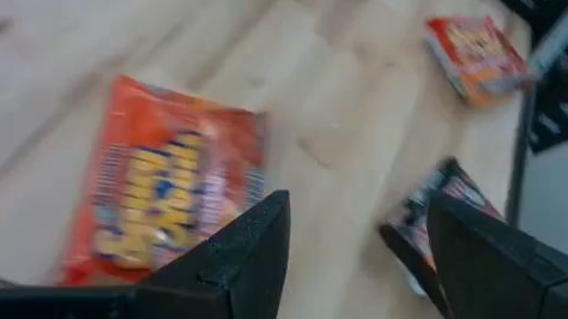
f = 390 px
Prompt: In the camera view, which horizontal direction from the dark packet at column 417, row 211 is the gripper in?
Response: left

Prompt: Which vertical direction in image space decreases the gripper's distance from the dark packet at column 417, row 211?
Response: down

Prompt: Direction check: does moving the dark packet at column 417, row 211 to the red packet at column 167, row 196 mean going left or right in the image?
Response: left

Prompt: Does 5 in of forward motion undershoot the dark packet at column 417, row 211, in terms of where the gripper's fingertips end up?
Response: Yes

